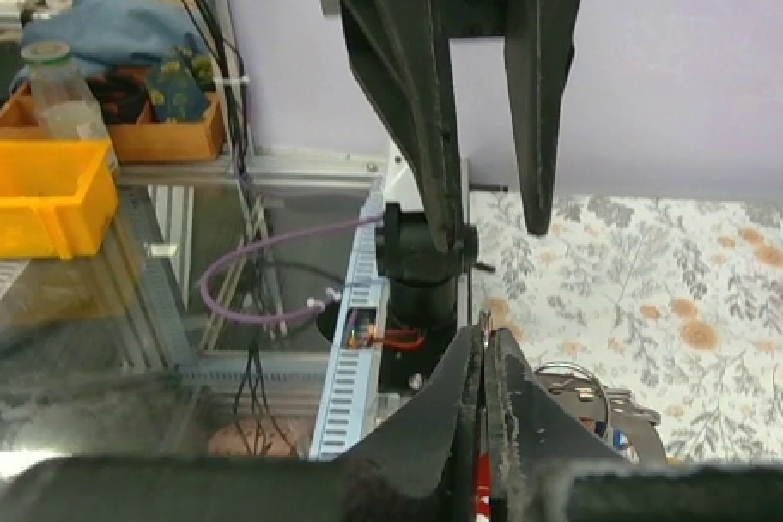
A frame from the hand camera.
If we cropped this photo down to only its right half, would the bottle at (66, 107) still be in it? No.
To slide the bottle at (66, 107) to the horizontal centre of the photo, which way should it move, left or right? Right.
